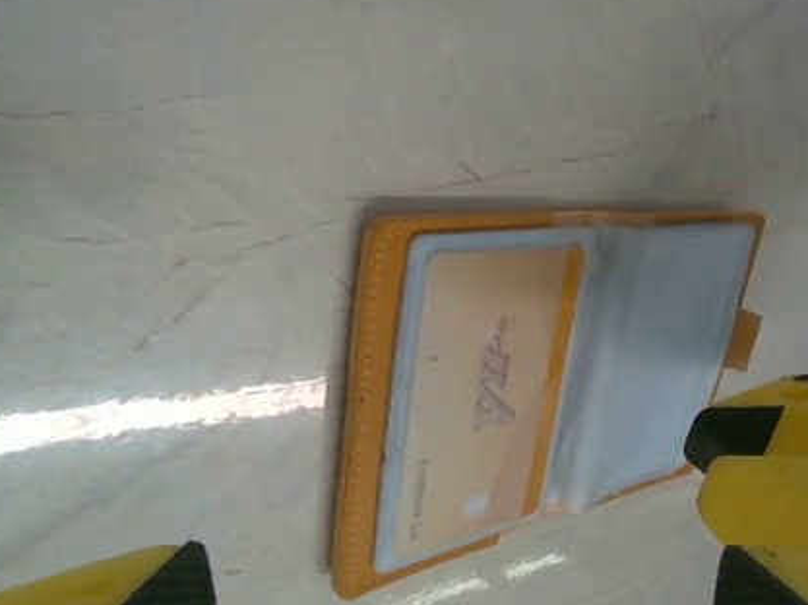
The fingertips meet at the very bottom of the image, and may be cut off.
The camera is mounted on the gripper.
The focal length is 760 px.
Input: Along the approach direction, how far must the gripper still advance to reach the card holder seen at (539,353)?
A. 11.9 centimeters
B. 7.8 centimeters
Output: A.
Input: What is the depth value of the tan credit card seen at (497,307)?
A. 28.6 centimeters
B. 20.0 centimeters
Output: B.
Input: Lateral shift needed to align the end effector with the tan credit card seen at (497,307)?
Output: Right: 1.0 centimeters
Input: Looking down from my wrist, is the card holder seen at (539,353) off to my left?
A. No
B. Yes
Output: A.
